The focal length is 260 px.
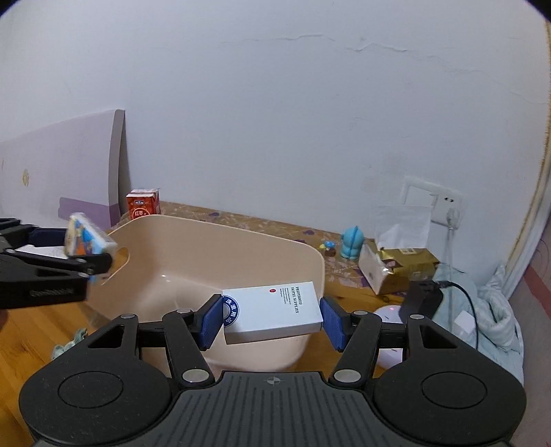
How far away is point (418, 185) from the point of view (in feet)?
1.656

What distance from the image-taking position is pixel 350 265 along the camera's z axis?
0.503m

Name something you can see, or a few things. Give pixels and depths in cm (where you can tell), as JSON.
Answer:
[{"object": "small blue figurine", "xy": [351, 242], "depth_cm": 50.2}, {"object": "wall socket", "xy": [432, 203]}, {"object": "white box", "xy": [276, 311], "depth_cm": 13.7}, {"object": "gold-wrapped package", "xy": [403, 265], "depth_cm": 40.3}, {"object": "black adapter", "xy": [422, 301], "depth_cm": 29.0}, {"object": "small pack", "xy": [88, 239], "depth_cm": 19.0}]

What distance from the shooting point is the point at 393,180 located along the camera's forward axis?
0.518m

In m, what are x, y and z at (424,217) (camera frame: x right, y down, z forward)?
(0.288, -0.047, 0.435)

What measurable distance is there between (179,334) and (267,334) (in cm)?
6.2

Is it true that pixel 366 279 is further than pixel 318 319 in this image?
Yes

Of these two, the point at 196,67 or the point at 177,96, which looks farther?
the point at 177,96

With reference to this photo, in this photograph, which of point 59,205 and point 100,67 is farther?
point 59,205

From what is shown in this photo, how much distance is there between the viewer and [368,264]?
0.460 m

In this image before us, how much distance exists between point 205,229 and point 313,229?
32.0 centimetres

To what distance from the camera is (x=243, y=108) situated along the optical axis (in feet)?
1.742

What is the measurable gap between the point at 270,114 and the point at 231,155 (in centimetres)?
14.1

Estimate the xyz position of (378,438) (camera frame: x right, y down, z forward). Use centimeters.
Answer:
(2.0, 3.8, 3.5)

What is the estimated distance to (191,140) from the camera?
60.2cm

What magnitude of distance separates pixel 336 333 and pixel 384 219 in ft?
1.247

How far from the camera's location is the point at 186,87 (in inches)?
21.03

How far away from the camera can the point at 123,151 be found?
26.29 inches
